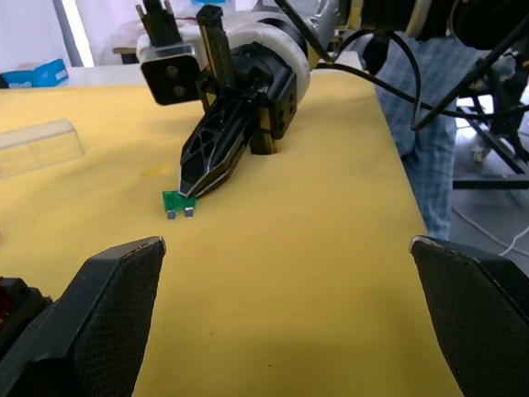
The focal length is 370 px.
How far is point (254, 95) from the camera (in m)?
0.223
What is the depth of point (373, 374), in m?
0.108
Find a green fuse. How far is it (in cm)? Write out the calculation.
Pixel: (174, 202)
Edge pixels: (164, 205), (195, 205)
Apparent size = 195 − 164 = 31 px
Actual size ≈ 1.7 cm
Depth = focal length × actual size / apparent size = 370 × 1.7 / 31 = 20.3 cm
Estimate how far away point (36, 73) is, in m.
0.573
